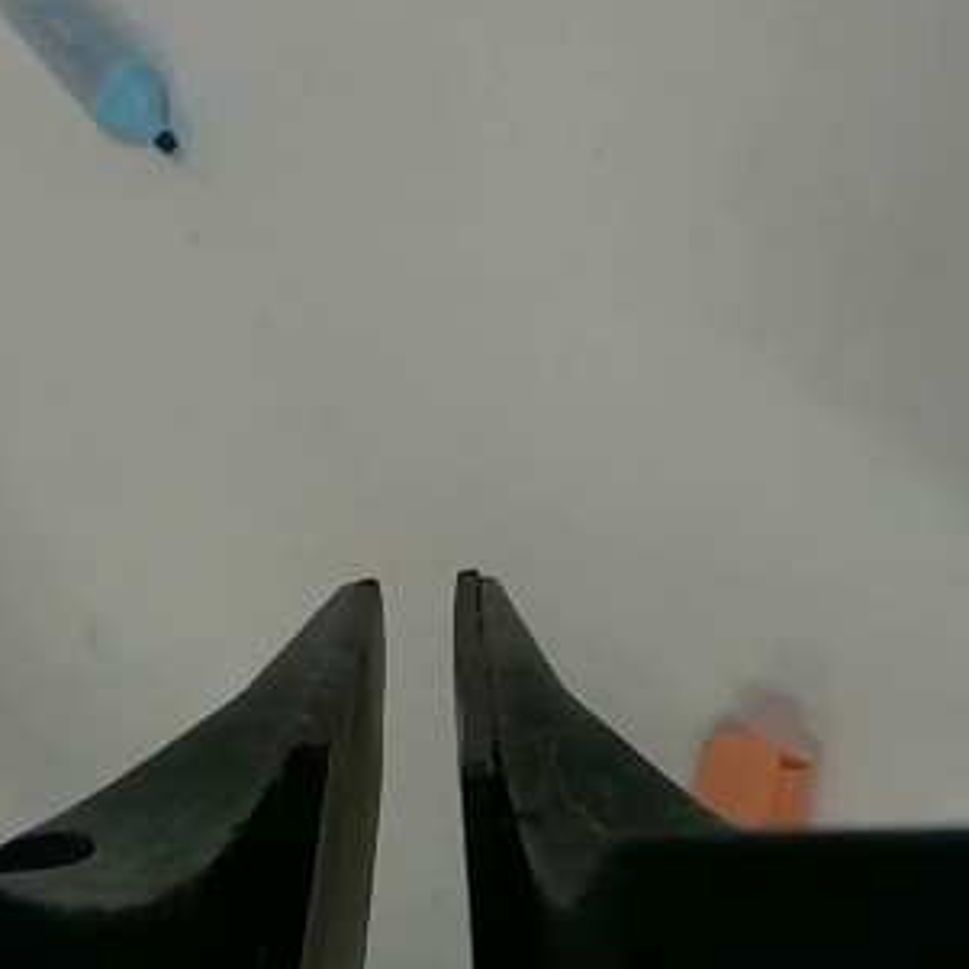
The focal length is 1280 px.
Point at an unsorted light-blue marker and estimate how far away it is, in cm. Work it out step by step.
Location: (53, 4)
Edges: (52, 73), (120, 14)
Size in the image = √((120 - 52)² + (73 - 14)²) = 90 px
Real size ≈ 2.7 cm
Depth = focal length · real size / size in the image = 1280 · 2.7 / 90 = 38.4 cm
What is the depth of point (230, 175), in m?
0.35
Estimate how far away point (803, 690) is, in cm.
26.9
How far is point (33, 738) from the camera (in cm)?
38.2
